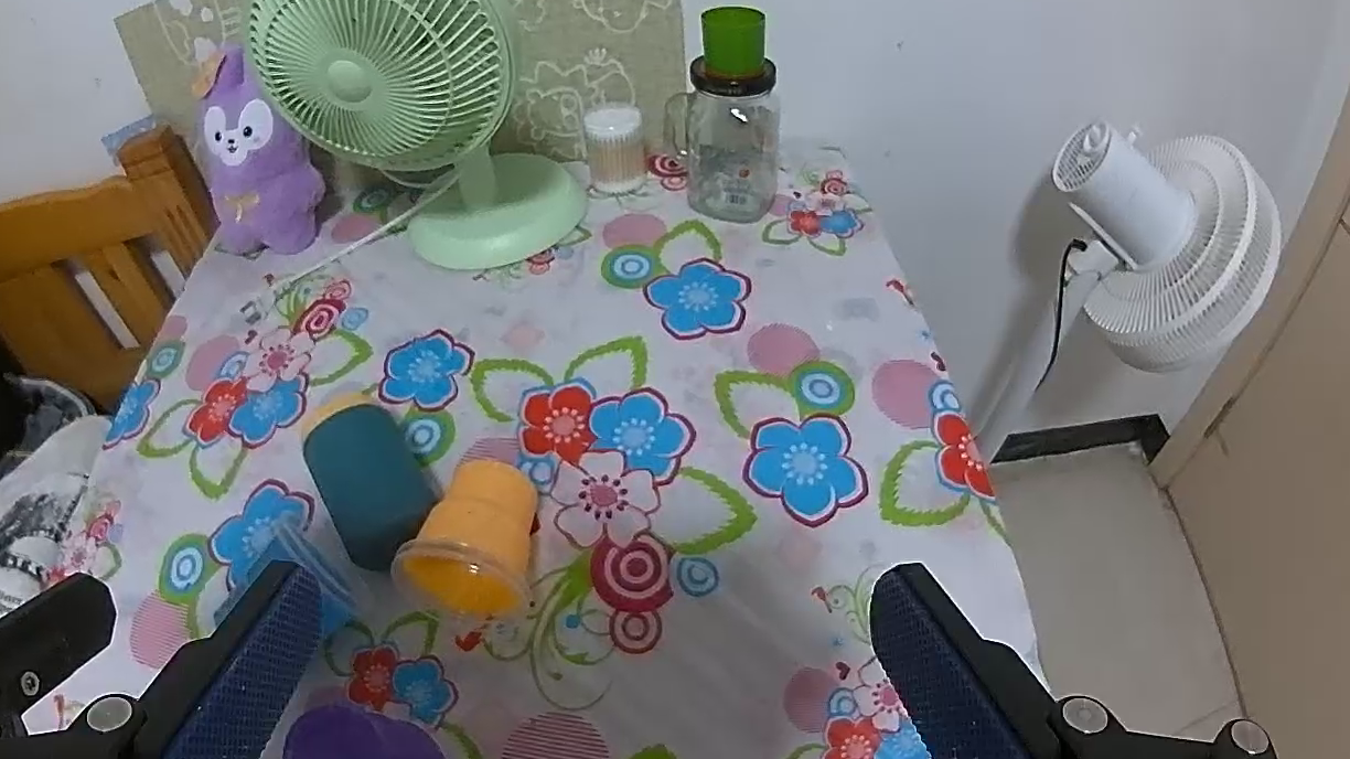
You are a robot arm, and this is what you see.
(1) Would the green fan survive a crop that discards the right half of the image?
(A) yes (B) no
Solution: (A) yes
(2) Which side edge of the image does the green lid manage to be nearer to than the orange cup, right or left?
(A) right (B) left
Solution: (A) right
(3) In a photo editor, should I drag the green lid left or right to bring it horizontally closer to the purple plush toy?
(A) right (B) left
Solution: (B) left
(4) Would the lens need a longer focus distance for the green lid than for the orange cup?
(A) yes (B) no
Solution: (A) yes
